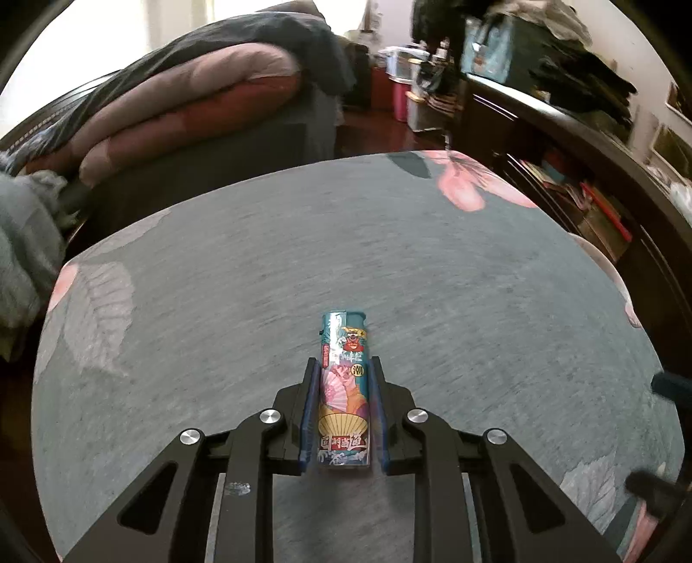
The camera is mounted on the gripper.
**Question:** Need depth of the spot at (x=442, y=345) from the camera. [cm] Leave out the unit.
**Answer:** 13.7

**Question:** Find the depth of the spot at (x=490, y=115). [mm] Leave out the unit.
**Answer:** 768

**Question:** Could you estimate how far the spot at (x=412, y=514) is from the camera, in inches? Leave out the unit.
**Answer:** 3.3

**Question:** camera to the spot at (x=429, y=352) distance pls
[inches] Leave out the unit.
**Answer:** 5.3

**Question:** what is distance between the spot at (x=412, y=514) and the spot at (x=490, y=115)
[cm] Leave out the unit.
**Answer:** 122.8

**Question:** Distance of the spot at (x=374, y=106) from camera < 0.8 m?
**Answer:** No

